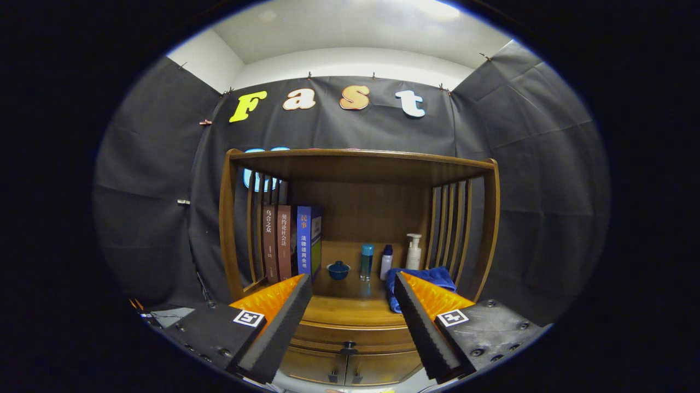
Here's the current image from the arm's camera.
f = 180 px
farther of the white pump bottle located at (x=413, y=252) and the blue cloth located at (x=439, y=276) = white pump bottle
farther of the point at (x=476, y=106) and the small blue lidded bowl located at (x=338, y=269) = point at (x=476, y=106)
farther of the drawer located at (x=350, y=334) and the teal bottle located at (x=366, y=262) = teal bottle
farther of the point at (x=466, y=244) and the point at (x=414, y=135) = point at (x=414, y=135)
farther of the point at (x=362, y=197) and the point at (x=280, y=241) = point at (x=362, y=197)
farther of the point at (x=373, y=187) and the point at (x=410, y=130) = point at (x=410, y=130)
